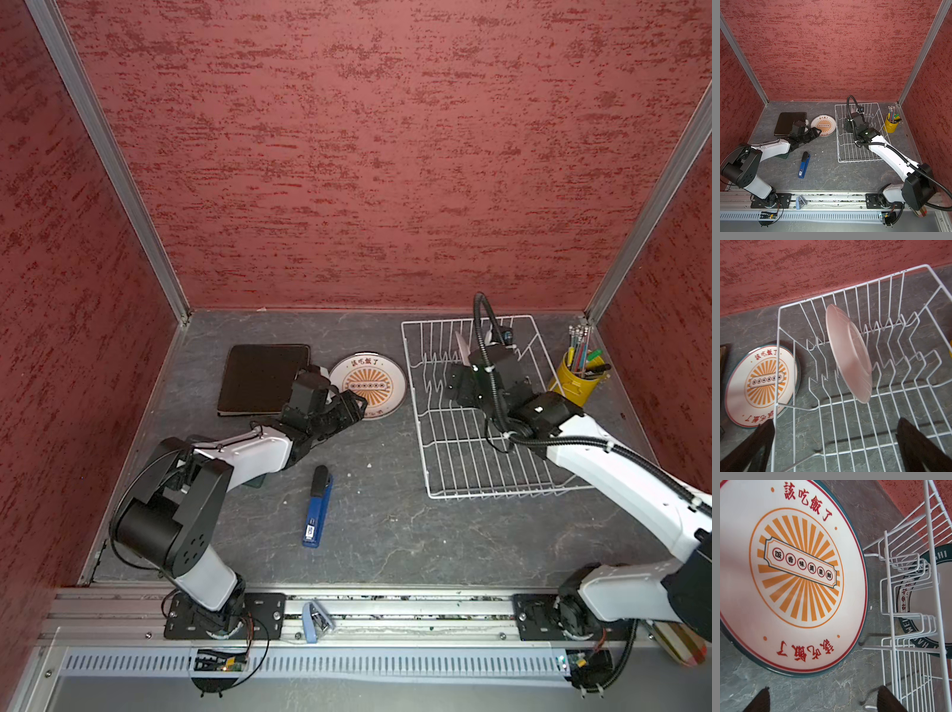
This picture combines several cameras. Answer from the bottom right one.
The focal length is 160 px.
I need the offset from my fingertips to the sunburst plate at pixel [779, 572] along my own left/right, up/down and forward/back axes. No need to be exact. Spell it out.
left: four centimetres, up: four centimetres, forward: nine centimetres
